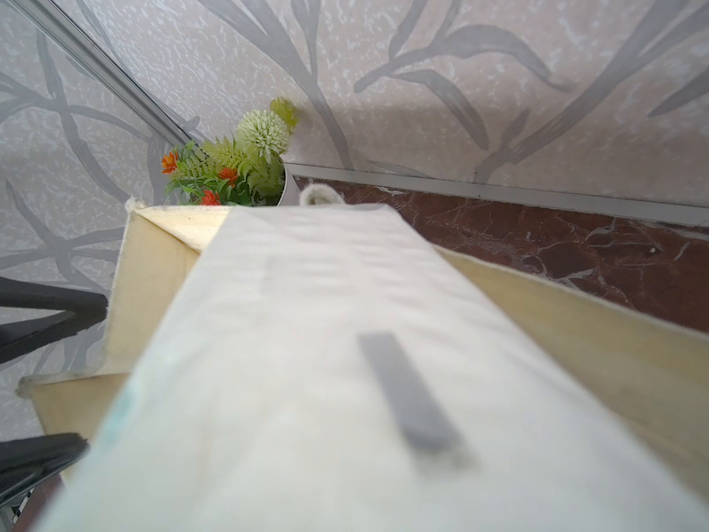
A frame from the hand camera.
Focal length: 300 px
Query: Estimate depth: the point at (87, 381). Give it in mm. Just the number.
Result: 117
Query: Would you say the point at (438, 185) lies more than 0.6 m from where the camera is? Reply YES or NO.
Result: NO.
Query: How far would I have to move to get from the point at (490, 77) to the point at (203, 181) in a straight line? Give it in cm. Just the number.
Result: 31.5
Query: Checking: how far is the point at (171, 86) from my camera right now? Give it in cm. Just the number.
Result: 48.8
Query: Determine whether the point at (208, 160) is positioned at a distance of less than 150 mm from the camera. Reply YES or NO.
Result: NO.
